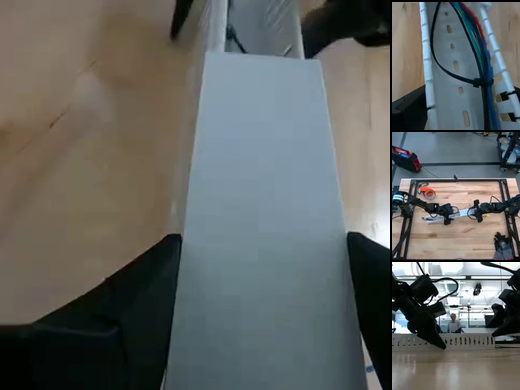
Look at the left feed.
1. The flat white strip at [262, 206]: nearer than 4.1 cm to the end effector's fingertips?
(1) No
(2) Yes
2
